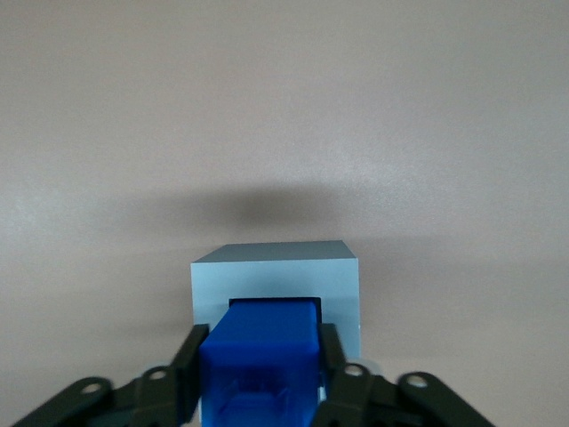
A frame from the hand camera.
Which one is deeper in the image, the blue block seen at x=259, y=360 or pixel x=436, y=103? pixel x=436, y=103
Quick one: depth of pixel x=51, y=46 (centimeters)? 27.0
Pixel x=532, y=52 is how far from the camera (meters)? 0.251
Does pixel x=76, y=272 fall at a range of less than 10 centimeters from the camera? Nope
